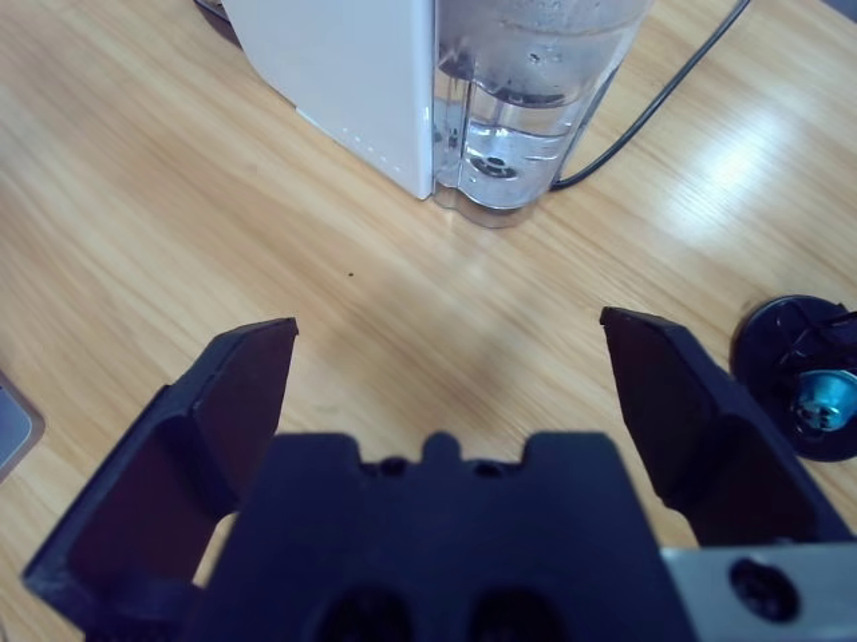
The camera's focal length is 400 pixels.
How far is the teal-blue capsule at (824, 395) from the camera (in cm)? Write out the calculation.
Real span ≈ 3.5 cm
Edges: (824, 371), (824, 432)
Span in pixels = 432 - 371 = 61 px
Depth = focal length * real span / span in pixels = 400 * 3.5 / 61 = 23.0 cm
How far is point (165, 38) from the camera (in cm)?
31.8
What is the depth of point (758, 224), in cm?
28.9
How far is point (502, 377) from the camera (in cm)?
25.6
